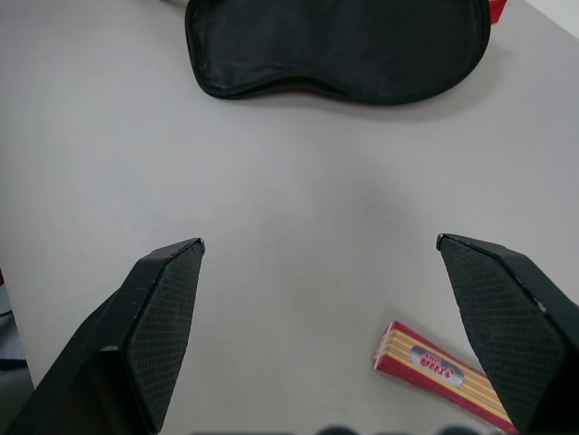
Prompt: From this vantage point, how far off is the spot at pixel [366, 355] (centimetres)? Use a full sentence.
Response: In this image, the depth of the spot at pixel [366, 355] is roughly 22.2 centimeters.

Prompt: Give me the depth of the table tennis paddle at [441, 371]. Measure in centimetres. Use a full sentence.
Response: The z-distance from the camera to the table tennis paddle at [441, 371] is 20.8 centimeters.

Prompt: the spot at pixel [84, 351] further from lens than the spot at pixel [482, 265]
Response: no

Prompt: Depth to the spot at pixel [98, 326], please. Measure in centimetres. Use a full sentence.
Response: The z-distance from the camera to the spot at pixel [98, 326] is 6.2 centimeters.

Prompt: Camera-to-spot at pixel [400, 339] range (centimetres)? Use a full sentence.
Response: The camera's distance to the spot at pixel [400, 339] comes out to 21.1 centimeters.

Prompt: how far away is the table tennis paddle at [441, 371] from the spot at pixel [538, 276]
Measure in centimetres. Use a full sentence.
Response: Measured point to point, the spot at pixel [538, 276] and the table tennis paddle at [441, 371] are 16.0 centimeters apart.

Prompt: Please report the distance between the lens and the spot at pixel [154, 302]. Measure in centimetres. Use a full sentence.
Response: The z-distance from the camera to the spot at pixel [154, 302] is 6.8 centimeters.

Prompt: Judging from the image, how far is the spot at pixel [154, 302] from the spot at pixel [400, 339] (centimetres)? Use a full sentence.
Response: distance from the spot at pixel [154, 302] to the spot at pixel [400, 339] is roughly 17.7 centimeters

